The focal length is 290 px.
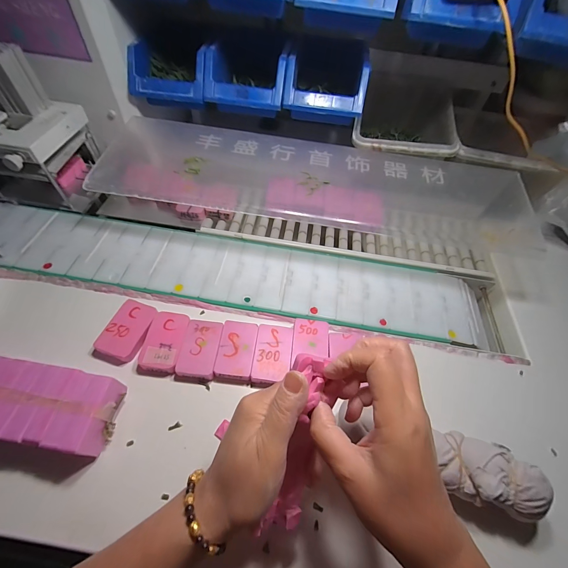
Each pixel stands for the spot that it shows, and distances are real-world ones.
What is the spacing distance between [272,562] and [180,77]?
0.686m

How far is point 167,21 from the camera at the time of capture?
45.5 cm

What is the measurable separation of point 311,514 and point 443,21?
1.864 feet

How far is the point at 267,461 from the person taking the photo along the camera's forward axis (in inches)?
7.35

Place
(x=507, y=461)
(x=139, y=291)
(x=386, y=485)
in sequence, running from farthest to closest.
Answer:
(x=139, y=291)
(x=507, y=461)
(x=386, y=485)

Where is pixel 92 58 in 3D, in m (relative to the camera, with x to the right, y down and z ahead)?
(-0.283, -0.333, 0.426)

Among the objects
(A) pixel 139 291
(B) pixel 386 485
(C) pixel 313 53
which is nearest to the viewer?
(B) pixel 386 485

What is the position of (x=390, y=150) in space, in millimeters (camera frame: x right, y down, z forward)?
(167, -209, 452)

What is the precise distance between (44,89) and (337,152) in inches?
18.05

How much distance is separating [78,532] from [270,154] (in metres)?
0.490

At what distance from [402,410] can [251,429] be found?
10.2 cm

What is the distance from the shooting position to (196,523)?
7.52 inches

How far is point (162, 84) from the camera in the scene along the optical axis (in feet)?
1.539

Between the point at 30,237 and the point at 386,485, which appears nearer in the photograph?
the point at 386,485

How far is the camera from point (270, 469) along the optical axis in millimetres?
186

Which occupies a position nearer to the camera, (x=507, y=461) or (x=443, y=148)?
(x=507, y=461)

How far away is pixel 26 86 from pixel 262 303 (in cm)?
46.3

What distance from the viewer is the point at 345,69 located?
0.501m

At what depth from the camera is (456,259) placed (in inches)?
19.15

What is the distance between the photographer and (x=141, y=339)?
35.1 cm

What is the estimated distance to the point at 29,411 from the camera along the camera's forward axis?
10.76 inches

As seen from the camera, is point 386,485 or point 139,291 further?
point 139,291

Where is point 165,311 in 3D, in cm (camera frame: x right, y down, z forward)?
(-15.4, 3.6, 37.6)
